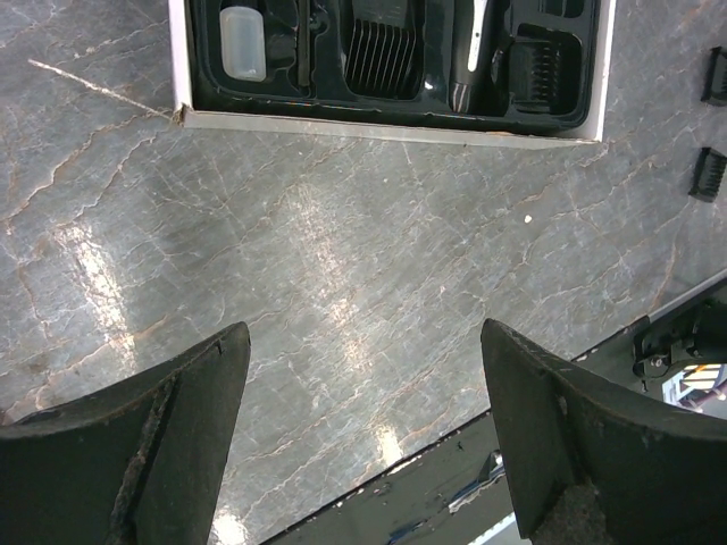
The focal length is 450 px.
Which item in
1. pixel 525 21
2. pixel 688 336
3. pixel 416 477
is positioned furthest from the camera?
pixel 688 336

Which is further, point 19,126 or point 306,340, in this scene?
point 306,340

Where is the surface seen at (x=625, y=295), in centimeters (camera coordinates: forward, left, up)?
(44.1, -25.5, -2.2)

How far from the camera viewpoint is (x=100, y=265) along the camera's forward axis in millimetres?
249

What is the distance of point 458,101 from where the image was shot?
273 millimetres

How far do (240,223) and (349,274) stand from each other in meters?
0.08

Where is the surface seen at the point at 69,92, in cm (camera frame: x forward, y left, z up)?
(22.9, 15.6, 9.5)

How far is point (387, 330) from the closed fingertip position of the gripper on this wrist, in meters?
0.19

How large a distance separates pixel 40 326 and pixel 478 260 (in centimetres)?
29.5

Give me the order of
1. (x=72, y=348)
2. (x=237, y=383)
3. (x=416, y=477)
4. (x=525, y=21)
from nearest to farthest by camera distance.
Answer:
(x=237, y=383) → (x=72, y=348) → (x=525, y=21) → (x=416, y=477)

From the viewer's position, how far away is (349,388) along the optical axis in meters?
0.33

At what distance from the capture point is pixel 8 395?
0.794 feet

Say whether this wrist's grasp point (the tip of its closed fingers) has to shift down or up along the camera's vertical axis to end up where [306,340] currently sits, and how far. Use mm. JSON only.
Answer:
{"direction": "down", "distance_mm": 27}

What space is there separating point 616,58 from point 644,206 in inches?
5.54

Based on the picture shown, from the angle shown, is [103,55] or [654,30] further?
[654,30]

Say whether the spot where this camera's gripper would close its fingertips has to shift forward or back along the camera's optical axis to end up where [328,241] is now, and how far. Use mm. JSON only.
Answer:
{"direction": "forward", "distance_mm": 154}

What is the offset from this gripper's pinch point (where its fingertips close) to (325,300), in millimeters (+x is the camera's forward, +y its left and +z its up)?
(160, 29, 0)

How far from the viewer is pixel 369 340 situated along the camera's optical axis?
329 millimetres

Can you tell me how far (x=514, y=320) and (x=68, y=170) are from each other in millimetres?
337

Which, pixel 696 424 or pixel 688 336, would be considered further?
pixel 688 336

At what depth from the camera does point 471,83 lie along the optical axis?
0.913 ft

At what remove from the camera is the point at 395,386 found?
34.6 cm

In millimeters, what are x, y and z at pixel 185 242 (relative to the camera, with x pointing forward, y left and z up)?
(266, 110, 19)

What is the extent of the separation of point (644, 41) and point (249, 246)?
1.278 feet

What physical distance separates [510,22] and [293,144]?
15.4 cm

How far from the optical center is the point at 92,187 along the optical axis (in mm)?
241

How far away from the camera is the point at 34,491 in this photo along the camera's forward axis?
5.5cm
